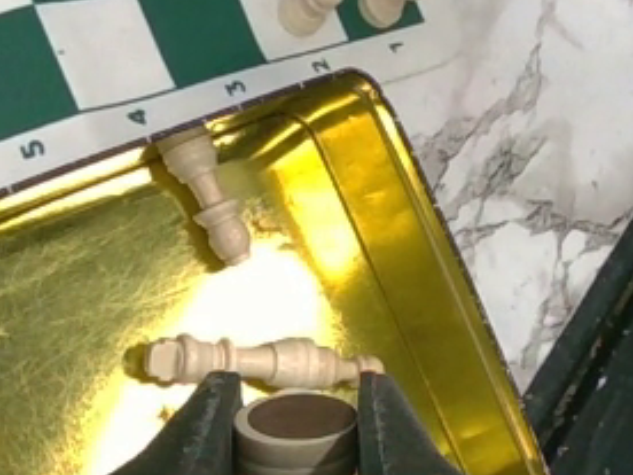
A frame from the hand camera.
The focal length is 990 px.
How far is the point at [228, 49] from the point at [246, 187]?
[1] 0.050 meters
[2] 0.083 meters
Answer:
1
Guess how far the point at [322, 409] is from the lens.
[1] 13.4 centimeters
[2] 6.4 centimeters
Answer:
1
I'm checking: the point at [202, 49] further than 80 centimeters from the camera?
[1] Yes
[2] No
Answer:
2
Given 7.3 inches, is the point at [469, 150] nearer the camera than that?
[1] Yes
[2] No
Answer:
2
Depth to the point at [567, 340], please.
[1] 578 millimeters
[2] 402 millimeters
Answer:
2
